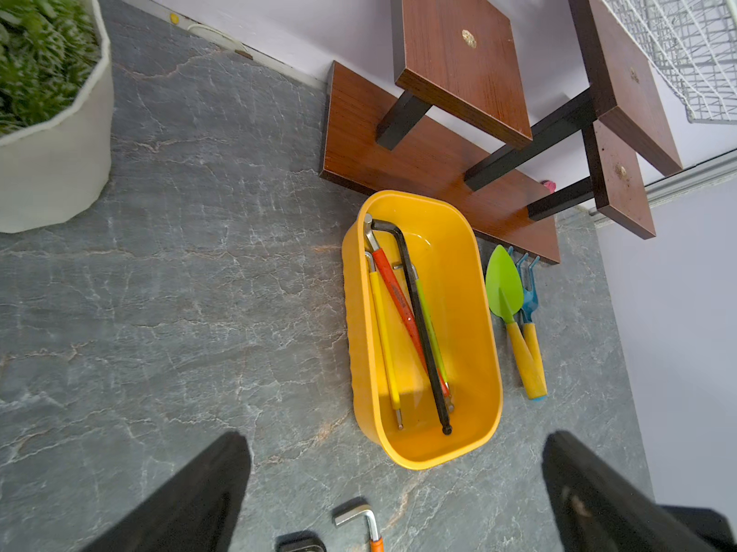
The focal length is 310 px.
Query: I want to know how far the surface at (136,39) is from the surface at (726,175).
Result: Approximately 943 millimeters
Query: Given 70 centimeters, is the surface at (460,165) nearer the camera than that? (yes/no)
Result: Yes
